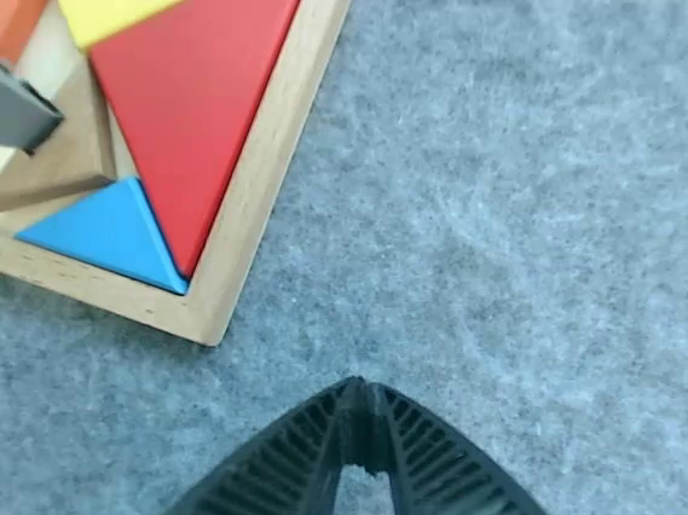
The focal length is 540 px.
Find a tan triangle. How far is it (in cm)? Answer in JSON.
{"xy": [74, 162], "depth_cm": 13.9}
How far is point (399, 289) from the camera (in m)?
0.139
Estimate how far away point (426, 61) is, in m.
0.148
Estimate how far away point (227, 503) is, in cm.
8.6
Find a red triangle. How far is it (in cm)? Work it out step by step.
Position in the image: (184, 75)
Edge pixels: (101, 83), (244, 138)
Size in the image = sqrt((244 - 101)^2 + (138 - 83)^2) = 153 px
Physical size ≈ 4.1 cm
Distance from the camera = focal length * physical size / size in the image = 540 * 4.1 / 153 = 14.5 cm
